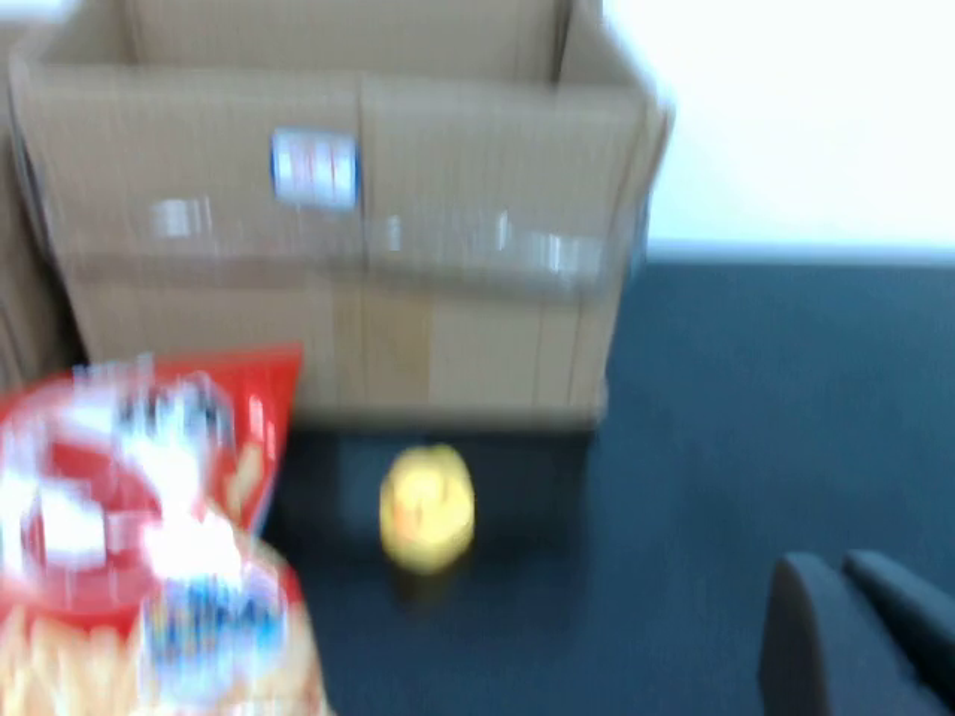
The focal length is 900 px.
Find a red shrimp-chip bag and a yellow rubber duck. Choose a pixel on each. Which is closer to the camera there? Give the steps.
Red shrimp-chip bag: at (142, 554), depth ≈ 34.7 cm
Yellow rubber duck: at (427, 507), depth ≈ 42.8 cm
Compare the depths: 34.7 < 42.8
Closer to the camera: red shrimp-chip bag
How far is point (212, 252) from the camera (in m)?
0.445
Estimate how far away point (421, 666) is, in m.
0.396
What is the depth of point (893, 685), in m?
0.085
